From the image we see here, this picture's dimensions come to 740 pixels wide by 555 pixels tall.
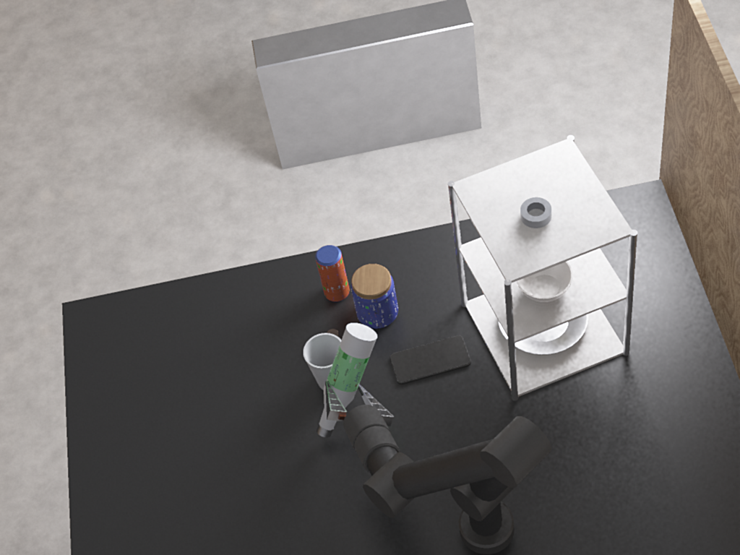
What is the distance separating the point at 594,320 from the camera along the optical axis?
2.706 meters

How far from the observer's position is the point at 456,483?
2178 mm

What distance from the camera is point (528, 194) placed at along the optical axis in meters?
2.426

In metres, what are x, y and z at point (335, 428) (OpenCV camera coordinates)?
(-0.067, 0.296, 2.640)

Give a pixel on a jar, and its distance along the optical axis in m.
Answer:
[374, 295], 2.673 m

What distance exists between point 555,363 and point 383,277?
1.245 ft

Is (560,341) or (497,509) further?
(560,341)

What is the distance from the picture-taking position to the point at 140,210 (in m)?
4.173

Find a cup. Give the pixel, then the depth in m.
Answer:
(321,355), 2.685 m

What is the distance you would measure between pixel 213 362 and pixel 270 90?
4.453ft

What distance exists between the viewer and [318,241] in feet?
13.191

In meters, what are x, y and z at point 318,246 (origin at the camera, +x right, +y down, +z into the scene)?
(-0.153, -0.091, 4.008)

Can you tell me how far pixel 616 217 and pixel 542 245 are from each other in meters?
0.142

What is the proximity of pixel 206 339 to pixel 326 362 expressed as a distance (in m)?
0.274

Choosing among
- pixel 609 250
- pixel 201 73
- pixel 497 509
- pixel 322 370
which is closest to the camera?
pixel 497 509

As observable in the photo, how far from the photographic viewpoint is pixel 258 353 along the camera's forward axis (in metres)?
2.766

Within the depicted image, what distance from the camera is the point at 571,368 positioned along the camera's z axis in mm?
2647

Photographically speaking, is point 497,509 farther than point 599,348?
No

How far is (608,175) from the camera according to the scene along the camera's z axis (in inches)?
158.84
